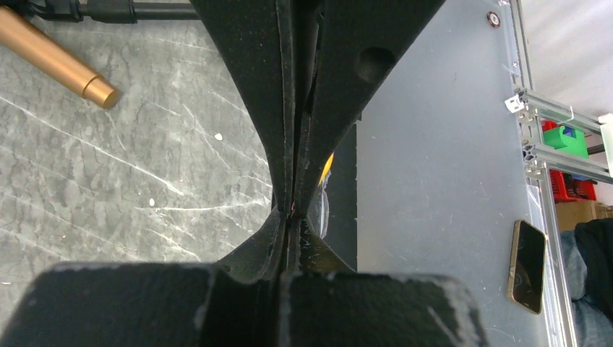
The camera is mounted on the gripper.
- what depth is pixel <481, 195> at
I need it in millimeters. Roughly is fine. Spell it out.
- five hundred thirty-nine millimetres
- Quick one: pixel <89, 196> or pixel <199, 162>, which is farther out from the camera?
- pixel <199, 162>
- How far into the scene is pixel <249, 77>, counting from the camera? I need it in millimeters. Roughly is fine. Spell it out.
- seventy-three millimetres
